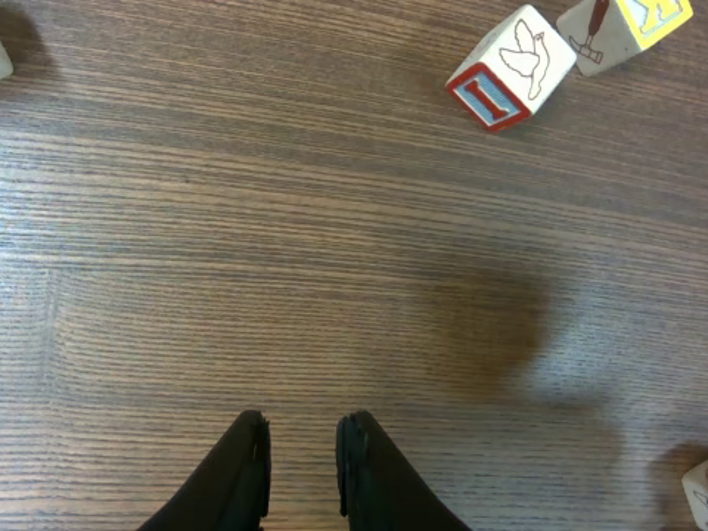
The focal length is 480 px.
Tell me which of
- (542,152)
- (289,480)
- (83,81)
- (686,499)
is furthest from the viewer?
(686,499)

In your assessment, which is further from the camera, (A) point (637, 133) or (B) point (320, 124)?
(A) point (637, 133)

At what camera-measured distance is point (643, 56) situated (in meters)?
0.235

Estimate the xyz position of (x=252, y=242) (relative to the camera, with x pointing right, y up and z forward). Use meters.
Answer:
(-0.040, 0.009, 0.186)

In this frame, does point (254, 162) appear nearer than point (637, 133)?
Yes

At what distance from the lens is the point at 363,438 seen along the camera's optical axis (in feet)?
0.262

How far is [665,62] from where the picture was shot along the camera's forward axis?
238 millimetres

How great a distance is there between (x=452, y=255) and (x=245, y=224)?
89 mm

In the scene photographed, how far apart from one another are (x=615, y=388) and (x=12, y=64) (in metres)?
0.288

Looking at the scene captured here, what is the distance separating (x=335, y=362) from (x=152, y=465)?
0.082 m

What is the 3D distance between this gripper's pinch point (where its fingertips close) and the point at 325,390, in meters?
0.103

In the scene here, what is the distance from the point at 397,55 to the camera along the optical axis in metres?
0.201

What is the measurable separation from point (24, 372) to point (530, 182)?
22.0 centimetres

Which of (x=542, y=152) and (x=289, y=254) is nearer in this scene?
(x=289, y=254)

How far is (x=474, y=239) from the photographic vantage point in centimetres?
21.3

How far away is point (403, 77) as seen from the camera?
0.662ft

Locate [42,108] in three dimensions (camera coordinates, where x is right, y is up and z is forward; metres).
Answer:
(-0.113, 0.057, 0.163)

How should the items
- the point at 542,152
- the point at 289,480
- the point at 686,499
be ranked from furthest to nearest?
the point at 686,499 → the point at 542,152 → the point at 289,480

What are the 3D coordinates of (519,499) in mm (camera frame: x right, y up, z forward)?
(75, -106, 223)

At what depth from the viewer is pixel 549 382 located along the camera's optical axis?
8.89 inches

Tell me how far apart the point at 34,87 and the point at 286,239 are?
107 mm

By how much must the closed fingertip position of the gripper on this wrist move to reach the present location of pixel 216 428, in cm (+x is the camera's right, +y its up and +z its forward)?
(-4.5, -3.0, 9.0)

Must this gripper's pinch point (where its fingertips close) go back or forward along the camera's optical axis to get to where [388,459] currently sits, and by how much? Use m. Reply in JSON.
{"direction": "back", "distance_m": 0.023}

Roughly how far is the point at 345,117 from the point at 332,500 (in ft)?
0.520

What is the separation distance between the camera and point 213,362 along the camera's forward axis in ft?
0.601

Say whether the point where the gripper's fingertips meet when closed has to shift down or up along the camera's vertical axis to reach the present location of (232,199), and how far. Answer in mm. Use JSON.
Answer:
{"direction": "up", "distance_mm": 60}

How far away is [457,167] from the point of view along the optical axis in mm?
210
